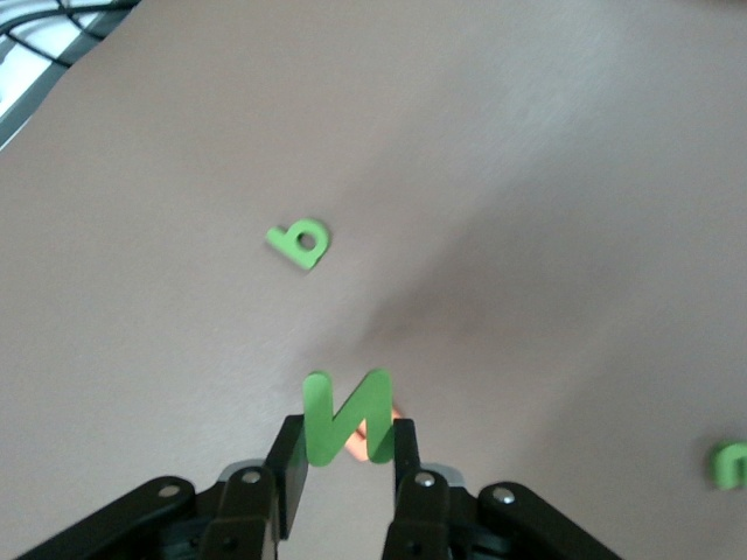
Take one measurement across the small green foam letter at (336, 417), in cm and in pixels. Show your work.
Physical span ≈ 2.9 cm
Edge pixels: (304, 419), (391, 416)
Apparent span = √((391 - 304)² + (419 - 416)²) = 87 px
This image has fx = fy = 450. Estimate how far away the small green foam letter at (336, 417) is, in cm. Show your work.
Depth = focal length · physical span / apparent span = 450 · 2.9 / 87 = 15.0 cm
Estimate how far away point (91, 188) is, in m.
0.27
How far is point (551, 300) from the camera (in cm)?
26.2
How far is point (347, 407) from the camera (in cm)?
15.0
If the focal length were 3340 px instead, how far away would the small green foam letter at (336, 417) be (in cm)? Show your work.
Depth = focal length · physical span / apparent span = 3340 · 2.9 / 87 = 111.3 cm
